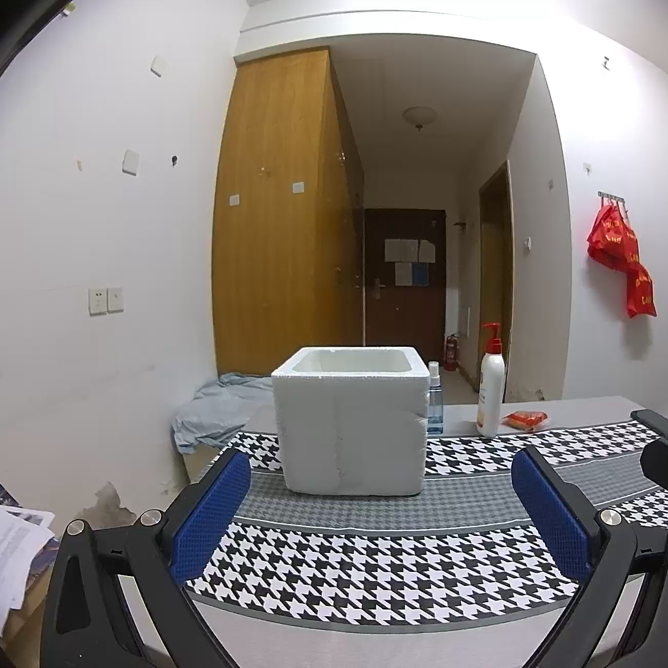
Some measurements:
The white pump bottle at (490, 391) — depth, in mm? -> 512 mm
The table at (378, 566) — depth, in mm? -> 260 mm
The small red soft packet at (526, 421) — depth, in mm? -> 544 mm
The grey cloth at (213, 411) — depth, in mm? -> 1230 mm
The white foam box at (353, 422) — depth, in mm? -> 351 mm
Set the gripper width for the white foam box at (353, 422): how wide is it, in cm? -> 17.6 cm
